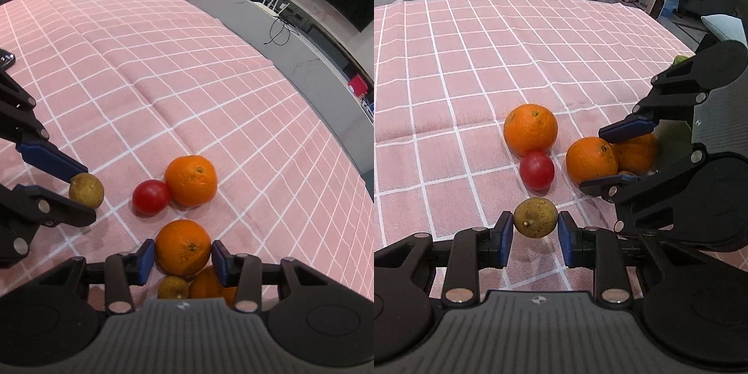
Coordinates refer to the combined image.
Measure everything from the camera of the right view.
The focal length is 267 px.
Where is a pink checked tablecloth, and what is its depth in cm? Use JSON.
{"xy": [394, 95], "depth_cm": 24.4}
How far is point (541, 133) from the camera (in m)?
0.211
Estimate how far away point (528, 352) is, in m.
0.039
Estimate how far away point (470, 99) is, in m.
0.260
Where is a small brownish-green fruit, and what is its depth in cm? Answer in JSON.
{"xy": [536, 217], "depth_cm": 15.0}
